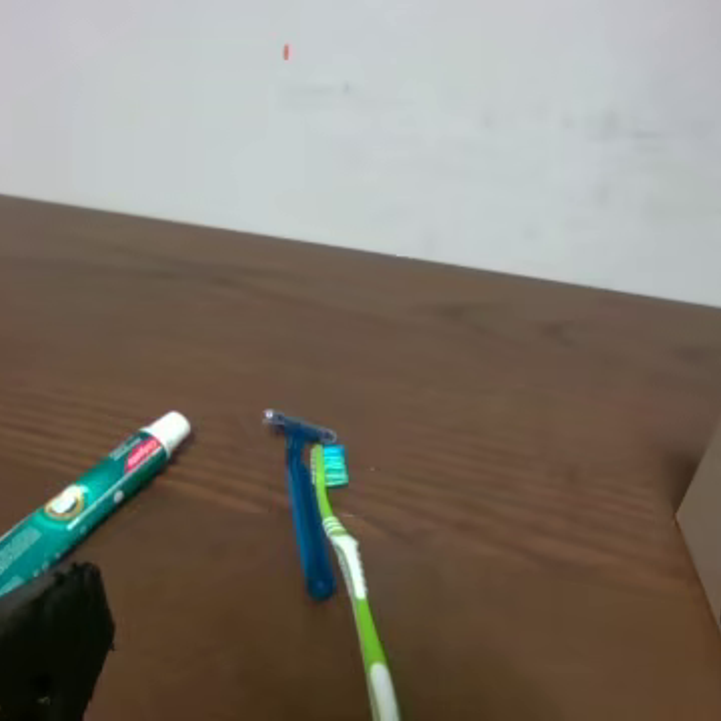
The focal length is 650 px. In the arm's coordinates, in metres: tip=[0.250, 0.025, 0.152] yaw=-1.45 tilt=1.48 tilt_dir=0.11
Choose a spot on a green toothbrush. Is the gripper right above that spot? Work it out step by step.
Green toothbrush: pixel (327, 453)
Where the gripper would land: below the picture
Offset right in the picture ≈ -0.020 m
Offset up in the picture ≈ 0.216 m
Picture right, in the arm's axes = (cos(yaw), sin(yaw)) = (cos(-1.45), sin(-1.45)) = (0.121, -0.993)
Picture up, in the arm's axes = (-sin(yaw), cos(yaw)) = (0.993, 0.121)
Move = offset right · picture right + offset up · picture up = -0.020 · (0.121, -0.993) + 0.216 · (0.993, 0.121) = (0.212, 0.046) m
Goal = tip + move = (0.250, 0.025) + (0.212, 0.046) = (0.462, 0.071) m
Length of the move = √(0.212² + 0.046²) = 0.217 m
Lined up (within 0.02 m)? 0.217 ≥ 0.02, so no
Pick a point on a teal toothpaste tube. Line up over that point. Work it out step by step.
Teal toothpaste tube: pixel (39, 541)
Where the gripper would land: below the picture
Offset right in the picture ≈ -0.139 m
Offset up in the picture ≈ 0.136 m
Picture right, in the arm's axes = (cos(yaw), sin(yaw)) = (cos(-1.45), sin(-1.45)) = (0.121, -0.993)
Picture up, in the arm's axes = (-sin(yaw), cos(yaw)) = (0.993, 0.121)
Move = offset right · picture right + offset up · picture up = -0.139 · (0.121, -0.993) + 0.136 · (0.993, 0.121) = (0.118, 0.154) m
Goal = tip + move = (0.250, 0.025) + (0.118, 0.154) = (0.368, 0.179) m
Length of the move = √(0.118² + 0.154²) = 0.194 m
Lined up to begin with (within 0.02 m)? 0.194 ≥ 0.02, so no
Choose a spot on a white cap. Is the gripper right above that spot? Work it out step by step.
White cap: pixel (171, 427)
Where the gripper would land: below the picture
Offset right in the picture ≈ -0.104 m
Offset up in the picture ≈ 0.214 m
Picture right, in the arm's axes = (cos(yaw), sin(yaw)) = (cos(-1.45), sin(-1.45)) = (0.121, -0.993)
Picture up, in the arm's axes = (-sin(yaw), cos(yaw)) = (0.993, 0.121)
Move = offset right · picture right + offset up · picture up = -0.104 · (0.121, -0.993) + 0.214 · (0.993, 0.121) = (0.200, 0.129) m
Goal = tip + move = (0.250, 0.025) + (0.200, 0.129) = (0.450, 0.154) m
Length of the move = √(0.200² + 0.129²) = 0.238 m
Lined up (within 0.02 m)? 0.238 ≥ 0.02, so no
